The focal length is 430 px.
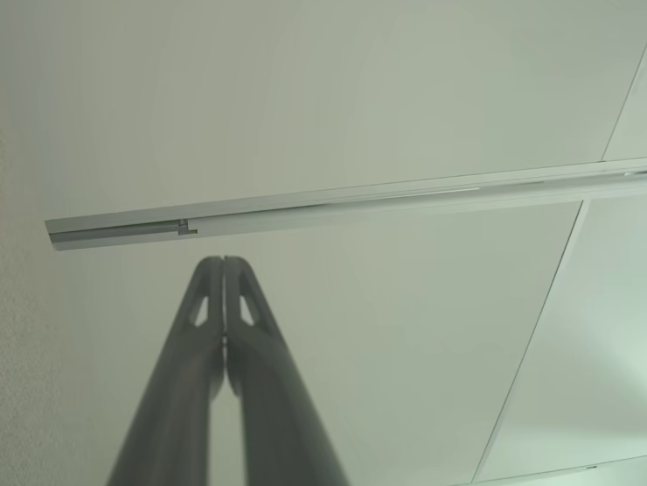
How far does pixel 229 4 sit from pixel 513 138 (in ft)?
1.801

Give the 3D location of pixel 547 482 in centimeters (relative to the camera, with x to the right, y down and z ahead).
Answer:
(72.8, 78.5, 155.3)

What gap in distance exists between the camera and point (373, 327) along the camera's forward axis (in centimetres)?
99.5

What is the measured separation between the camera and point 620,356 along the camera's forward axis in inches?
49.99

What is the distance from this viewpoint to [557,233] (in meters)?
0.990

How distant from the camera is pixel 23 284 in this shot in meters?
0.301

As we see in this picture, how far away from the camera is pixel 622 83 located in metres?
0.833

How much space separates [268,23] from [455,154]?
40.7 cm

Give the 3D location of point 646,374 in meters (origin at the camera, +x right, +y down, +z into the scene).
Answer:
(0.883, 0.363, 1.349)

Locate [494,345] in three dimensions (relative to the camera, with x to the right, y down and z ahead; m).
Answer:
(0.403, 0.244, 1.126)

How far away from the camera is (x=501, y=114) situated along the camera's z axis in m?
0.797

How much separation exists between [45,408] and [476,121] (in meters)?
0.765

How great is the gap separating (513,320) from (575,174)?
360 millimetres

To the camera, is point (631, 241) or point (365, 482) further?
point (365, 482)

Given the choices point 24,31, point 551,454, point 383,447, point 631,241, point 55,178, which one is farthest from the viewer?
point 551,454

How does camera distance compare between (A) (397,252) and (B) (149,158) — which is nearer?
(B) (149,158)

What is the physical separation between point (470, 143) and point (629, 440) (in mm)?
1299

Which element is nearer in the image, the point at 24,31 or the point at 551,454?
the point at 24,31

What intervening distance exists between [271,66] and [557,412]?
125.4 centimetres

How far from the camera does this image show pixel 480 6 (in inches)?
26.79

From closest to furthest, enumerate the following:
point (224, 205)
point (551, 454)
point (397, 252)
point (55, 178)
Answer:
point (55, 178), point (224, 205), point (397, 252), point (551, 454)

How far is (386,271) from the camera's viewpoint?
36.30 inches

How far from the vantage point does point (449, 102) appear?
0.754m
